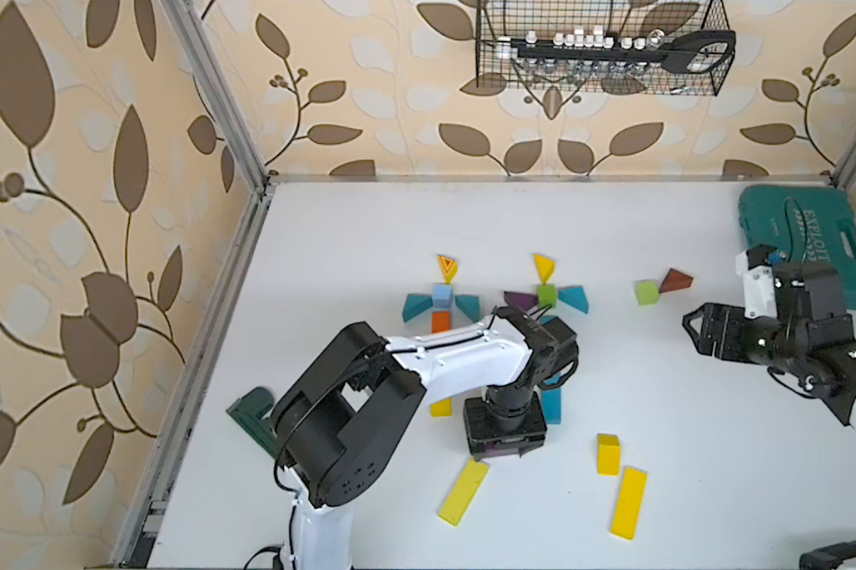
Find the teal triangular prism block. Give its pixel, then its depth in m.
(413, 304), 1.007 m
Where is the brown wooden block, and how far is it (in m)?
(674, 280), 1.049 m
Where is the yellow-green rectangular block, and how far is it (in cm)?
(453, 508), 83.3 cm
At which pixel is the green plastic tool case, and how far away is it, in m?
(802, 223), 1.092 m
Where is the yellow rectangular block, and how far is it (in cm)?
(629, 498), 84.8 cm
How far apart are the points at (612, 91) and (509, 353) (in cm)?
67.0
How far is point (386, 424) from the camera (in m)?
0.487
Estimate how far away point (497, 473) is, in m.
0.870
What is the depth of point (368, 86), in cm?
110.1
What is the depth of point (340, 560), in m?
0.629
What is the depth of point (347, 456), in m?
0.492
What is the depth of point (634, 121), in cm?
115.9
